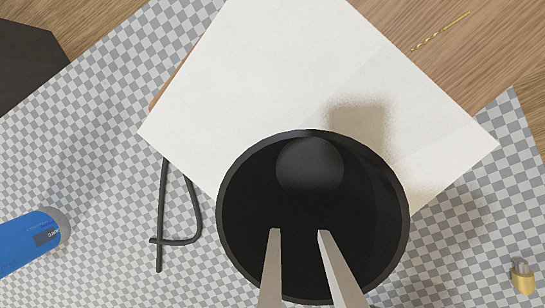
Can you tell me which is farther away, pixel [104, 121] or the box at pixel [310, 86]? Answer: Pixel [104, 121].
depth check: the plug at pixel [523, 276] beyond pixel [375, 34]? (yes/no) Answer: Yes.
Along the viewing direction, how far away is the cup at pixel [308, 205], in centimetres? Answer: 18.3 centimetres.
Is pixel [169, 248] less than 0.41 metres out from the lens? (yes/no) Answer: Yes.
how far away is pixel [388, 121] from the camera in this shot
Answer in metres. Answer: 0.171 metres.
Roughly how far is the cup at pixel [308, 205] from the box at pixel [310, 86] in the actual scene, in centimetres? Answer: 8.7 centimetres.
